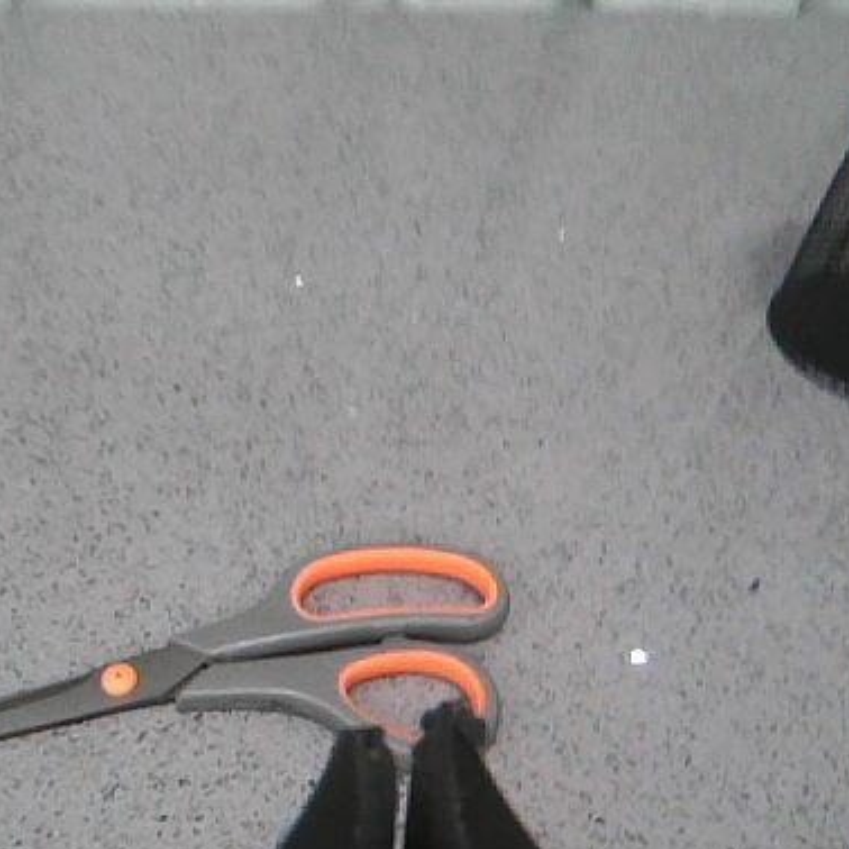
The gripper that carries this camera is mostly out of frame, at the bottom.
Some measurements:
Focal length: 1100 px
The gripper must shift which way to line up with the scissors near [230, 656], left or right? Left.
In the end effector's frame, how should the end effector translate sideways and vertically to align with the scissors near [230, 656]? Left by 5.0 cm, down by 8.9 cm.
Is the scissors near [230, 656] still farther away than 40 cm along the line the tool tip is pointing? No.
